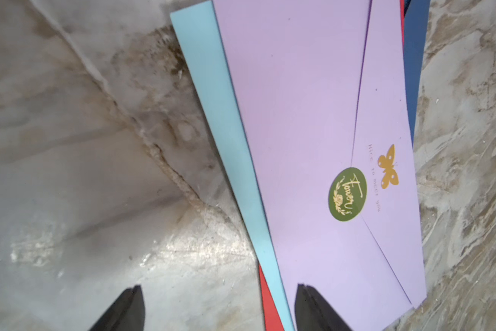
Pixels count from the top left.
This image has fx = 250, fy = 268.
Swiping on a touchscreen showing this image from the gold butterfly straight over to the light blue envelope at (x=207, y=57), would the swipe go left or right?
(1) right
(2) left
2

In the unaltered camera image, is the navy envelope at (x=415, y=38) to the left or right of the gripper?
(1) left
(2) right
2

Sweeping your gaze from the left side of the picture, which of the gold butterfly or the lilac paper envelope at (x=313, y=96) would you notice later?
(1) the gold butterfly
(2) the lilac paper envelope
1

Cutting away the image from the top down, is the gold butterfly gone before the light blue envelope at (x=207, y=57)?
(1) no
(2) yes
1

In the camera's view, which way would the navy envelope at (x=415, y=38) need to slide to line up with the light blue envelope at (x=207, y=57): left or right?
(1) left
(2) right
1

